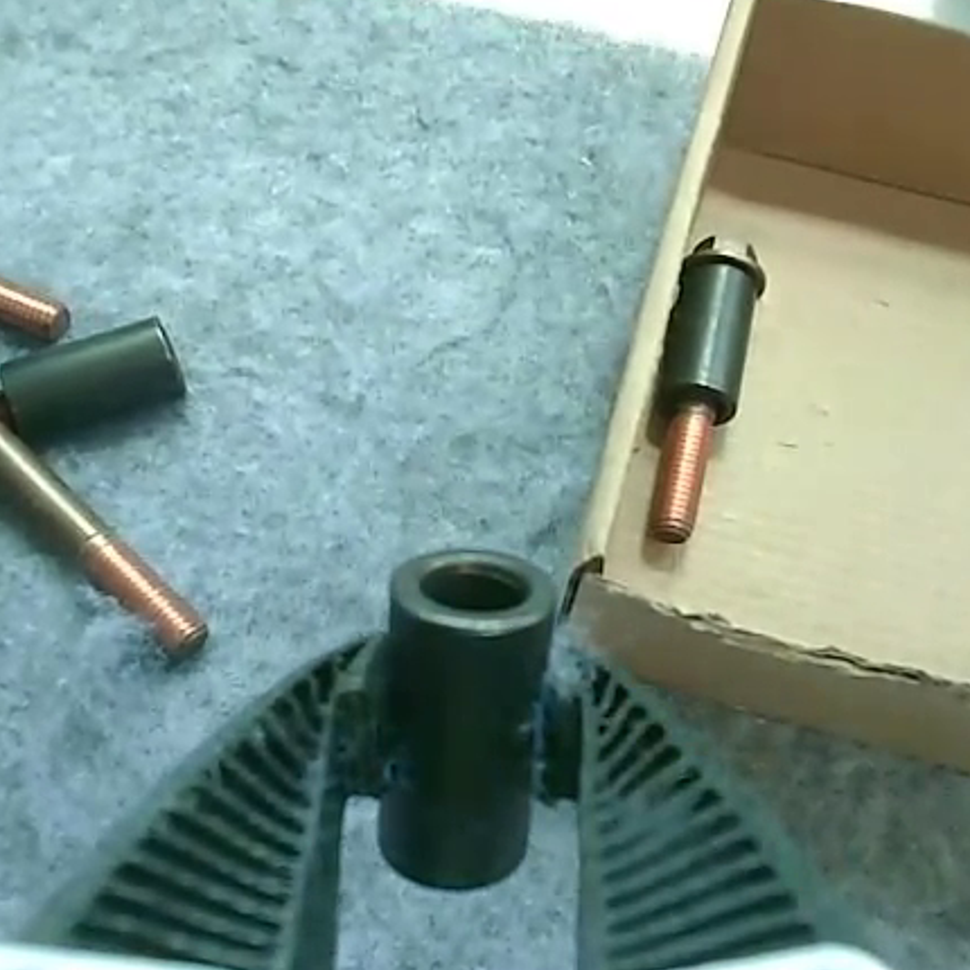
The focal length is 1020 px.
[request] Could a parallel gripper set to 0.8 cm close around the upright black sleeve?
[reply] No
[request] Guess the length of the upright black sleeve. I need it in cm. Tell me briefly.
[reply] The true length of the upright black sleeve, not its pixel size, is 4.0 cm.
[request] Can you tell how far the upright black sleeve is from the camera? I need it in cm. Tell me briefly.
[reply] Measured from the camera, the upright black sleeve is 11.4 cm away.
